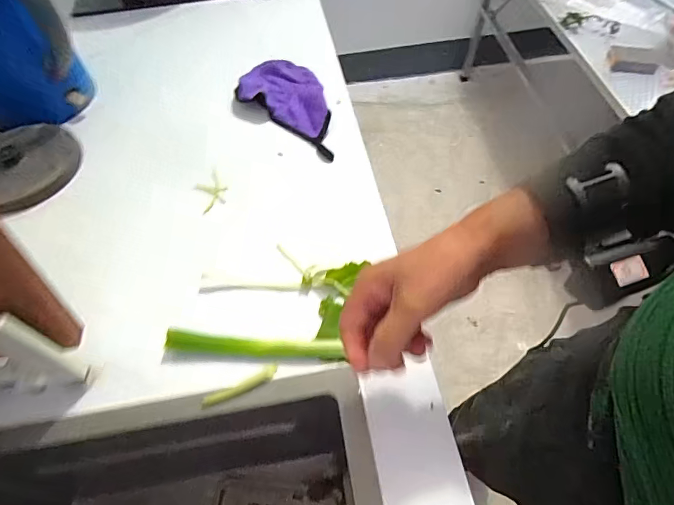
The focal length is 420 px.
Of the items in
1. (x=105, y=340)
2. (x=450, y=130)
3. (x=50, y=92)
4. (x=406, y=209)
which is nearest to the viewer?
(x=105, y=340)

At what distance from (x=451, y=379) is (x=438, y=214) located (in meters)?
0.576

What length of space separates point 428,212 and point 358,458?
4.036 ft

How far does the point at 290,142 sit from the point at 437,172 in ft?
3.802

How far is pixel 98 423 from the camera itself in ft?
1.227

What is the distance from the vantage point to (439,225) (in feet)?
4.835

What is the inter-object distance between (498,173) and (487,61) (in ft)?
2.192

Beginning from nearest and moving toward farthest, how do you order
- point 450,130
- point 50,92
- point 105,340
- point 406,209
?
point 105,340 < point 50,92 < point 406,209 < point 450,130

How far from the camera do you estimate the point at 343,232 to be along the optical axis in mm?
529

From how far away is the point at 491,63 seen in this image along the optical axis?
1.961 metres

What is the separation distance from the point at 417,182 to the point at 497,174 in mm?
307

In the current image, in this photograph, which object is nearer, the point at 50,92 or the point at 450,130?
the point at 50,92

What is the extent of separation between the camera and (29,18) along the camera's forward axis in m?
0.525

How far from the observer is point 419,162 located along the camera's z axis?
1.673m

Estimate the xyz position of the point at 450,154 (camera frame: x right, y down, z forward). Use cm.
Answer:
(45.2, -38.9, 168.2)

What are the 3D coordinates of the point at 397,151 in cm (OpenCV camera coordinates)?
(24.5, -40.9, 171.0)

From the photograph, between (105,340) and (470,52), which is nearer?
(105,340)

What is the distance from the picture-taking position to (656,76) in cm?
99.5

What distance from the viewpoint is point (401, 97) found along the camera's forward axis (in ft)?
6.189

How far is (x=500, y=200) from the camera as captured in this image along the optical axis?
29.2 cm

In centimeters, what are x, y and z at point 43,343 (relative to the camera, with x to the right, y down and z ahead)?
(-23.7, 7.3, 34.0)

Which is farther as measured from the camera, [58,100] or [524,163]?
[524,163]

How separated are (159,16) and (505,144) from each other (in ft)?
4.248
